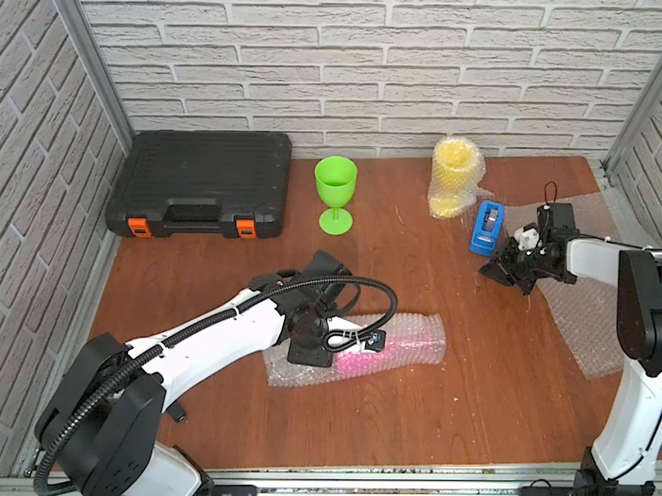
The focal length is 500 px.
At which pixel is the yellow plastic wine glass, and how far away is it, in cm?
(455, 159), 105.3 cm
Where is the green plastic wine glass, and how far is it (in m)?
(335, 177), 1.033 m
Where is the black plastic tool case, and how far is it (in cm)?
(173, 181), 109.9 cm
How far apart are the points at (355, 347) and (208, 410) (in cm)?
31.2
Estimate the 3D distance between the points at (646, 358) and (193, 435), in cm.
69.1
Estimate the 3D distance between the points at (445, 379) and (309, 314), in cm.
38.1
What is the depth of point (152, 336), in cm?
49.6
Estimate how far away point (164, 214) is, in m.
1.033
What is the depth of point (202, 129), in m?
1.195
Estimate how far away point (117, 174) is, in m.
1.161
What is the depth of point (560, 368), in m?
0.907
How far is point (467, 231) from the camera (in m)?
1.096
